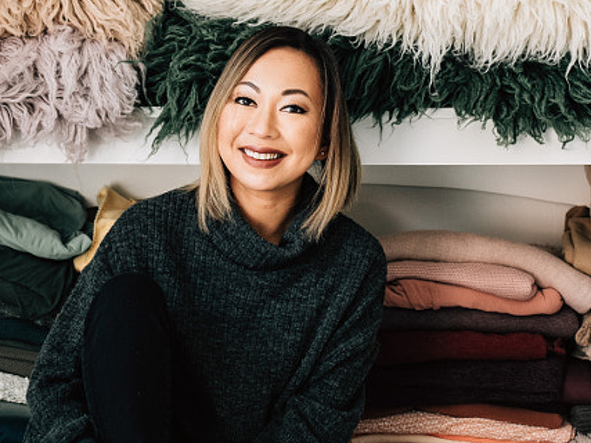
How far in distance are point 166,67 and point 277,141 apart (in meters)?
0.19

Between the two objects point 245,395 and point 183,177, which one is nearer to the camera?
point 245,395

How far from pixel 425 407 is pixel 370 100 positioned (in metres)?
0.49

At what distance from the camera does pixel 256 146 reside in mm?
1235

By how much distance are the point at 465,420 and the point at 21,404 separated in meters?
0.66

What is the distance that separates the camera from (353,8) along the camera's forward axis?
1236 millimetres

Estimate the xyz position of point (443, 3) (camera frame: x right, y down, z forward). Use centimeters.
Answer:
(19, -28, 123)

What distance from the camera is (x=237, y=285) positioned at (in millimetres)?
1300

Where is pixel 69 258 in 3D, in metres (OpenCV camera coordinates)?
(-0.34, 0.06, 1.46)

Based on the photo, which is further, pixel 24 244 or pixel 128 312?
pixel 24 244

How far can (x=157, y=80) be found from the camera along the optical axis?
129 centimetres

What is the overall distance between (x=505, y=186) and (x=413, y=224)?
0.57 feet

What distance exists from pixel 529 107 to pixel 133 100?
52cm

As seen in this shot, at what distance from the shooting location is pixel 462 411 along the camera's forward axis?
148cm

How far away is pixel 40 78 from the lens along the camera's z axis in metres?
1.25

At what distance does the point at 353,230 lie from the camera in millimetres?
1362

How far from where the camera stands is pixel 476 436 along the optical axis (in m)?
1.47

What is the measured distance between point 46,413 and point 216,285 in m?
0.27

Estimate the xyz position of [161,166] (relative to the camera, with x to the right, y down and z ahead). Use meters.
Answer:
(-0.23, -0.09, 1.65)

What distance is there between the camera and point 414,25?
1.24 m
